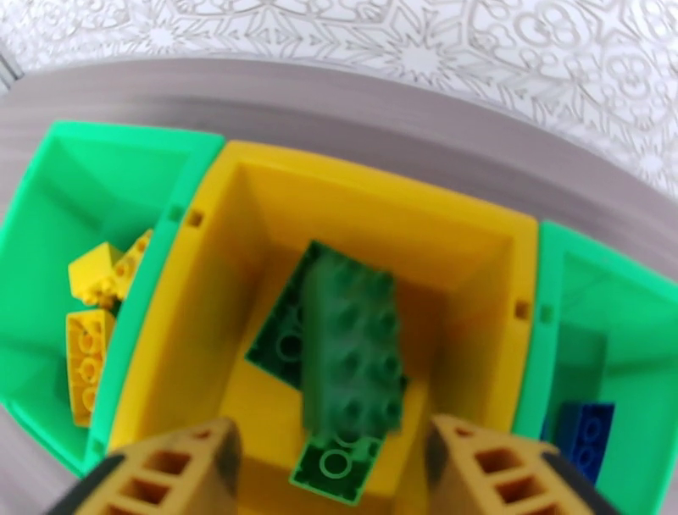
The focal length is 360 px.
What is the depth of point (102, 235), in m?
0.192
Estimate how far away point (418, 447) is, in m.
0.146
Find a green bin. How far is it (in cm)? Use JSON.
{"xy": [100, 183], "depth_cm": 16.8}
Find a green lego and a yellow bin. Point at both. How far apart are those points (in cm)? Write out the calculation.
Green lego: pixel (352, 371), depth ≈ 12.9 cm
Yellow bin: pixel (460, 252), depth ≈ 13.4 cm
Gap across the image ≈ 6.2 cm
Depth gap = 13.4 − 12.9 = 0.5 cm
Total distance = √(gap across the image² + depth gap²) = √(6.2² + 0.5²) = 6.2 cm
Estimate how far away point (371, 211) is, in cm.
12.8
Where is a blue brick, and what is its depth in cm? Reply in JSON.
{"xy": [585, 423], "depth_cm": 13.6}
